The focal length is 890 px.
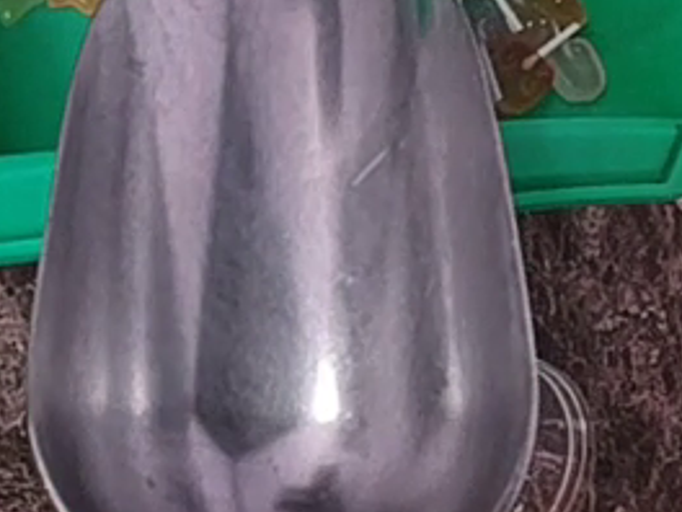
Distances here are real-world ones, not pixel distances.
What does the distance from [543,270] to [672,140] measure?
0.147 m

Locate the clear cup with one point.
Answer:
(561, 471)

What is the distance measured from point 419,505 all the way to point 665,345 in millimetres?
369

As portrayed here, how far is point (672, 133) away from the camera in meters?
0.250

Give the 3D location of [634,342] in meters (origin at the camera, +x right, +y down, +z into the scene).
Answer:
(0.144, 0.043, 0.419)

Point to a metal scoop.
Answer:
(277, 316)

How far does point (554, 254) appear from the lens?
0.394m

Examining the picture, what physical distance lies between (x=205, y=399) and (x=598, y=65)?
9.11 inches

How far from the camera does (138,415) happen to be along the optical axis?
9.4cm

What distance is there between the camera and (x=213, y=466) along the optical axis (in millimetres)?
93

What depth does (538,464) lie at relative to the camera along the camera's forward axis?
39.5 cm

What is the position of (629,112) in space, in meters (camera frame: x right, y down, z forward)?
(0.094, -0.046, 0.277)

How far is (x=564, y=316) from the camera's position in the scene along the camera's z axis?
0.398 metres

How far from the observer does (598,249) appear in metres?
0.406

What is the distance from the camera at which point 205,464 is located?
0.304 feet
